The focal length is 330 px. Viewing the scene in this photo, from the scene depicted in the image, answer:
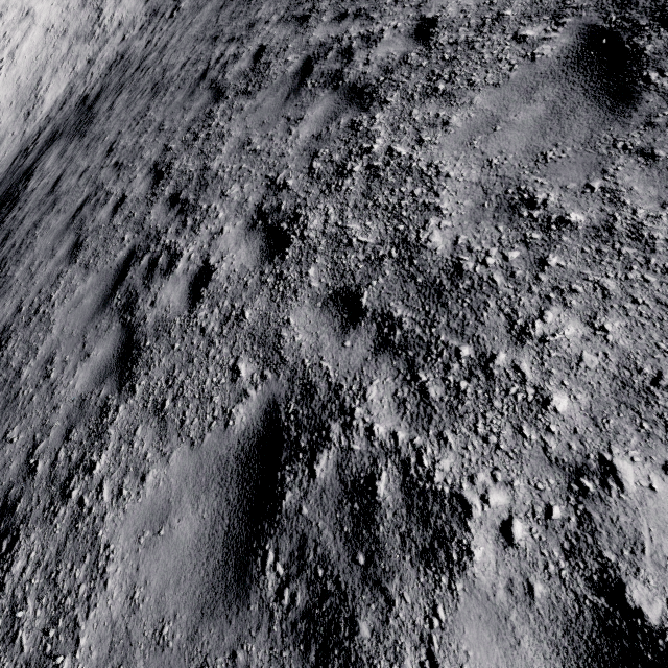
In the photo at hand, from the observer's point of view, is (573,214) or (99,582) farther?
(99,582)

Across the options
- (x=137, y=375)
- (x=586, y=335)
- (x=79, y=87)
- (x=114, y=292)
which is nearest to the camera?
(x=586, y=335)

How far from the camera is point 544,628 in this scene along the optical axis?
1.37 metres

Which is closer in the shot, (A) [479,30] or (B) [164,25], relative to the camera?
(A) [479,30]

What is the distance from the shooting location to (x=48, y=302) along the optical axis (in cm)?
570

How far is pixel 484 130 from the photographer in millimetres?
2842

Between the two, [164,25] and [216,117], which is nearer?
[216,117]

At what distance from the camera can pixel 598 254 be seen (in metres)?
1.96

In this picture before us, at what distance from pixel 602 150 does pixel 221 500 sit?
11.6ft

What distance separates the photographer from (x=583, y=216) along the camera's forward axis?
2105 millimetres

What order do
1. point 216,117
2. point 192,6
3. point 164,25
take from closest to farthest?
point 216,117, point 192,6, point 164,25

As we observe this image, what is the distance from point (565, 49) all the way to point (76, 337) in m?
6.26

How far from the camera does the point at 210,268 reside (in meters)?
3.80

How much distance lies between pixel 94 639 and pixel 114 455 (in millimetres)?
1304

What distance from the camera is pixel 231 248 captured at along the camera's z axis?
380 centimetres

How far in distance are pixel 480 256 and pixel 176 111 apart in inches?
323

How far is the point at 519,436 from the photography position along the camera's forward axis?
5.64 feet

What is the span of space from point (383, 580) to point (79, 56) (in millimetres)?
28708

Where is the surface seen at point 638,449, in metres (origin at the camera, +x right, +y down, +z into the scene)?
(1.36, 0.52, 1.50)

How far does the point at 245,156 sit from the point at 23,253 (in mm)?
7030

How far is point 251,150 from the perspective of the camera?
477 centimetres

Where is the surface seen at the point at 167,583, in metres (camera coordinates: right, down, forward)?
(-1.11, 1.67, 2.23)

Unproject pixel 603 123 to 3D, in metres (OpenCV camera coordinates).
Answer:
(1.90, -1.48, 2.35)
